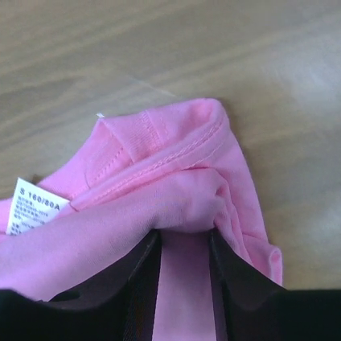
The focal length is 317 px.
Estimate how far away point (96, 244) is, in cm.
15.8
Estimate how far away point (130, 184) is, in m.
0.151
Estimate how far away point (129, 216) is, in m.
0.150
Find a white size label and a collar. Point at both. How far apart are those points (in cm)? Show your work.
White size label: at (37, 211), depth ≈ 16.5 cm
Collar: at (146, 153), depth ≈ 14.8 cm
Gap in the image plane ≈ 6.6 cm
Depth gap = 16.5 - 14.8 = 1.7 cm
Straight-line distance = √(gap in the image plane² + depth gap²) = √(6.6² + 1.7²) = 6.8 cm
